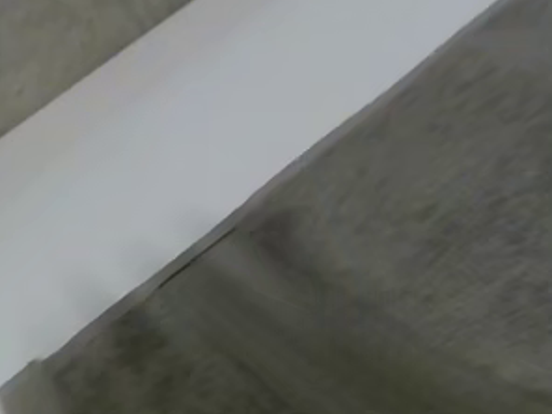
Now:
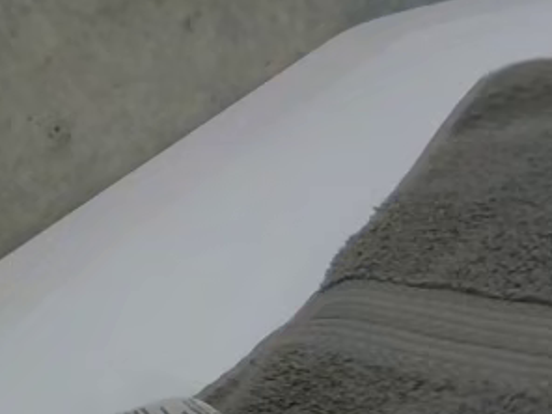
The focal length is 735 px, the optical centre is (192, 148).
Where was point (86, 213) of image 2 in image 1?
out of view
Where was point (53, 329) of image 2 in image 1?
[321, 7]
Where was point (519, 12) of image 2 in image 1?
out of view
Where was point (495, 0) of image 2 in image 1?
out of view
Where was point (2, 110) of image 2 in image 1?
out of view
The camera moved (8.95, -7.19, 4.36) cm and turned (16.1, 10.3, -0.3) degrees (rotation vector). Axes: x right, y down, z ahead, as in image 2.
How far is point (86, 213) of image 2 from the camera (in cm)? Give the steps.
Match in image 1: out of view, so can't triangulate
Estimated depth ~ 69.1 cm
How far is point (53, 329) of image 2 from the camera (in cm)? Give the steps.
Match in image 1: (321, 7)
Lens distortion: small
With the camera's turn undone = (321, 7) rotated by (-16.1, -10.3, 0.3) degrees = (186, 217)
Shift in x = 186 - 53 = 133 px
Pixels from centre = 186 - 192 = -6 px
Depth = (focal length * move right - pixels from centre * move ahead) / shift = (735 * 8.95 - (-6) * 4.36) / 133 = (6578.25 - (-26.16)) / 133 = 6604.41 / 133 = 49.7 cm
